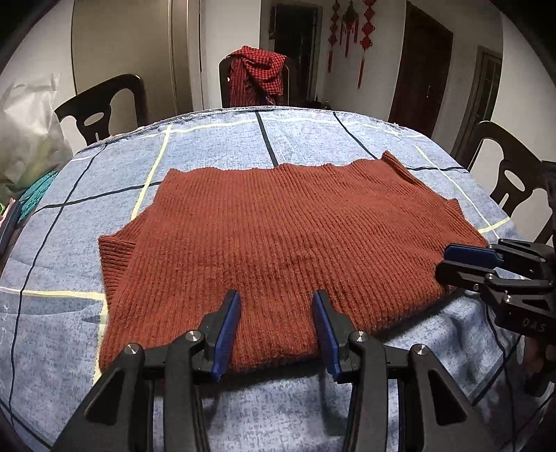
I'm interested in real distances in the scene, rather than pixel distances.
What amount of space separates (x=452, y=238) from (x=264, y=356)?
21.2 cm

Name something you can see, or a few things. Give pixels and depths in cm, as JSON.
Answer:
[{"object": "blue checked tablecloth", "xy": [215, 146], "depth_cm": 29.1}, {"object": "rust-red knitted sweater", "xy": [278, 240], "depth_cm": 15.2}, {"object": "table", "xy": [124, 168], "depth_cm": 25.4}, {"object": "red checked garment", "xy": [256, 77], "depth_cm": 80.6}]

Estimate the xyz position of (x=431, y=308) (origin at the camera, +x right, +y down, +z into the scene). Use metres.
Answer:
(0.124, 0.055, 0.130)

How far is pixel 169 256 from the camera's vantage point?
13.7 centimetres

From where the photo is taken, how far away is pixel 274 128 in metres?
0.321

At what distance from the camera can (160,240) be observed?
5.69 inches

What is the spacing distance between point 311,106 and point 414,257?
137.35 inches

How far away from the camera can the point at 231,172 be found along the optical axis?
0.741ft

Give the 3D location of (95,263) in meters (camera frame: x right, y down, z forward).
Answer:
(-0.168, 0.022, 0.147)

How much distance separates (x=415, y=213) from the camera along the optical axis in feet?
0.611

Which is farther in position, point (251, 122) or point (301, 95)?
point (301, 95)

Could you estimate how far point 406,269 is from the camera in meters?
0.134

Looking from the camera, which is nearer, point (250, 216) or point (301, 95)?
point (250, 216)

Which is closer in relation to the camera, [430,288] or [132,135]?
[430,288]

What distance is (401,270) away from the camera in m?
0.133

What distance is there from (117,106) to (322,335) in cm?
78.8

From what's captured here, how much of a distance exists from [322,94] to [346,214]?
11.518 feet

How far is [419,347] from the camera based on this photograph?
64 mm
